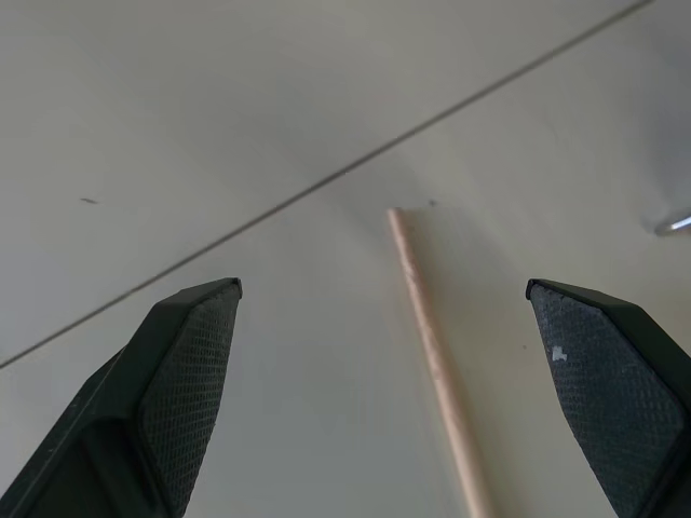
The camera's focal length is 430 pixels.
(1) The point at (202, 423) closer than the point at (367, 189)?
(A) No
(B) Yes
Solution: (B) Yes
(2) I'd like to know which is nearer the camera: the point at (221, 329) or the point at (244, 258).
(A) the point at (244, 258)
(B) the point at (221, 329)
Solution: (B) the point at (221, 329)
(3) Please determine how far apart the point at (475, 188) and the point at (244, 258) are.
(A) 8.3 centimetres
(B) 0.8 centimetres
(C) 1.7 centimetres
(D) 3.8 centimetres
Solution: (A) 8.3 centimetres
(4) What distance separates the point at (604, 39) from the camera?
(A) 7.5 centimetres
(B) 16.6 centimetres
Solution: (B) 16.6 centimetres
(5) Checking: how far is the point at (185, 466) from my camera right now?
(A) 1.6 centimetres
(B) 14.1 centimetres
(C) 3.3 centimetres
(D) 6.8 centimetres
Solution: (D) 6.8 centimetres
(6) Estimate depth: the point at (475, 188).
(A) 14.9 centimetres
(B) 28.2 centimetres
Solution: (A) 14.9 centimetres
(7) How far apart are the point at (185, 466) and the point at (221, 329) in real space, point to point?
(A) 2.7 centimetres
(B) 1.5 centimetres
(C) 0.8 centimetres
(D) 4.8 centimetres
Solution: (A) 2.7 centimetres
